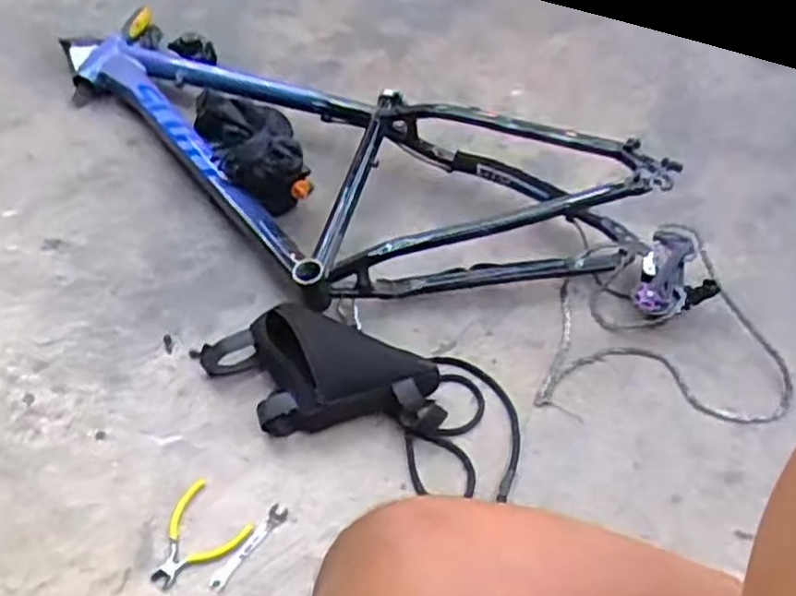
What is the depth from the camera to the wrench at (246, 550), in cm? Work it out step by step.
Edge pixels: (284, 505), (213, 590)
True span across the line of sight: about 12.3 cm
Span in the image = sqrt((284 - 213)^2 + (590 - 505)^2) = 111 px
Focal length: about 740 px
Depth = focal length * true span / span in the image = 740 * 12.3 / 111 = 82.0 cm
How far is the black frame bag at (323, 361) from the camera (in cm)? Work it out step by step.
Edge pixels: (206, 373), (435, 364)
True span across the line of sight: about 29.3 cm
Span in the image = sqrt((435 - 206)^2 + (373 - 364)^2) = 229 px
Depth = focal length * true span / span in the image = 740 * 29.3 / 229 = 94.7 cm
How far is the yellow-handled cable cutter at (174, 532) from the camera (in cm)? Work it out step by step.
Edge pixels: (203, 478), (163, 589)
True span across the line of sight: about 13.2 cm
Span in the image = sqrt((203 - 163)^2 + (589 - 478)^2) = 118 px
Depth = focal length * true span / span in the image = 740 * 13.2 / 118 = 82.8 cm
